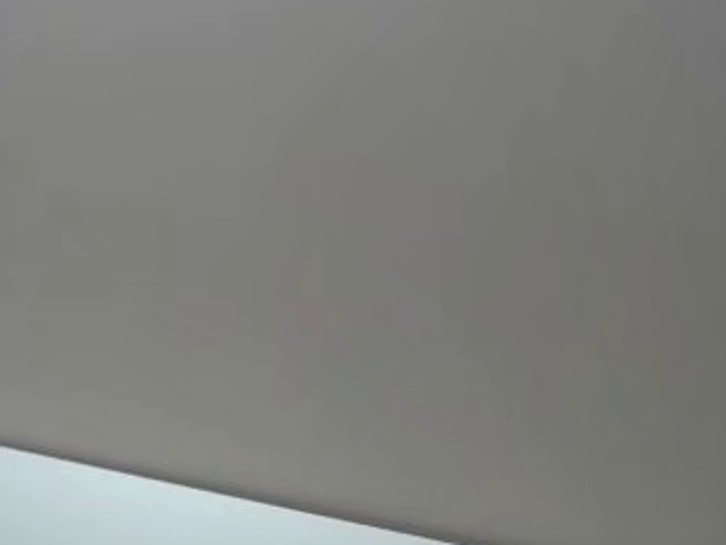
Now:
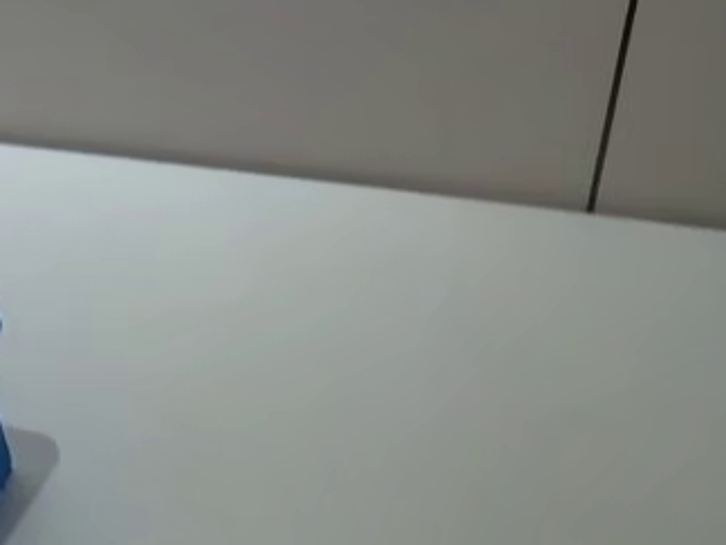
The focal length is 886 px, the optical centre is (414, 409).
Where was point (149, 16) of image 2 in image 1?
[435, 430]
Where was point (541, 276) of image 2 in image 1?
out of view
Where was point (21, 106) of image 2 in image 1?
[324, 484]
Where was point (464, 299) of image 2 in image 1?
out of view
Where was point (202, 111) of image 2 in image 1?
[467, 501]
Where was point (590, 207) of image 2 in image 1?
out of view
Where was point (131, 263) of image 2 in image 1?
out of view
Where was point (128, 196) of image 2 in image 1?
out of view
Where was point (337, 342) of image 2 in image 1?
out of view
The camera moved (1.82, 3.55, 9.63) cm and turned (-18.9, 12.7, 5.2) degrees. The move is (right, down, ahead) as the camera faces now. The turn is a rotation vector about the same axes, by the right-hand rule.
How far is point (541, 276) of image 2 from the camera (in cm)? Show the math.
Match in image 1: out of view, so can't triangulate
Estimated depth ~ 46.5 cm
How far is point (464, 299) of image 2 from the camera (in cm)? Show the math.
Match in image 1: out of view, so can't triangulate
Estimated depth ~ 44.6 cm
